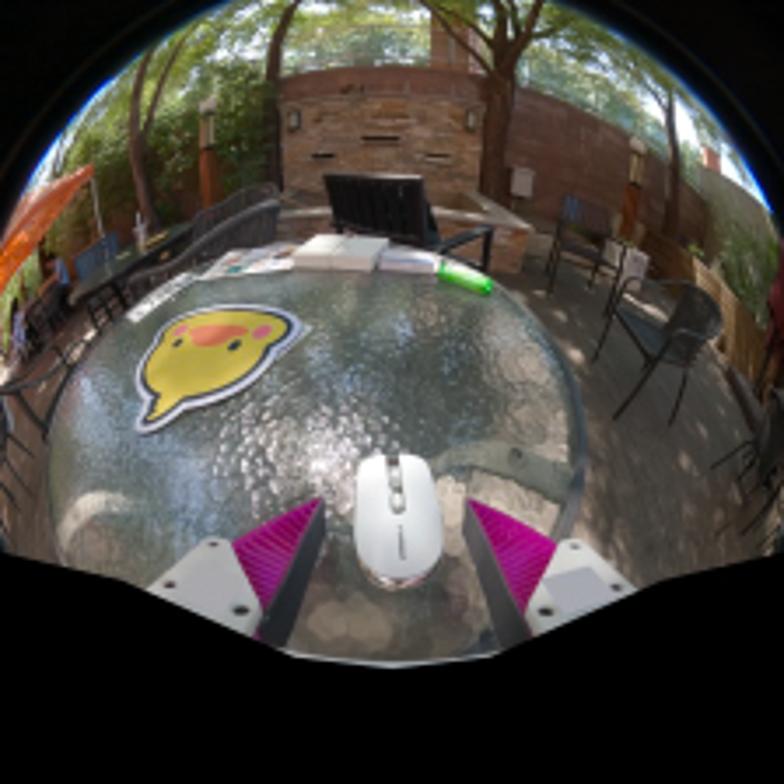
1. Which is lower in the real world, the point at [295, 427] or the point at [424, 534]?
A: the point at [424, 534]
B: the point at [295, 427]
B
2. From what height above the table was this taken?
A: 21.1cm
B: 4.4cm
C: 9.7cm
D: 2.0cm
A
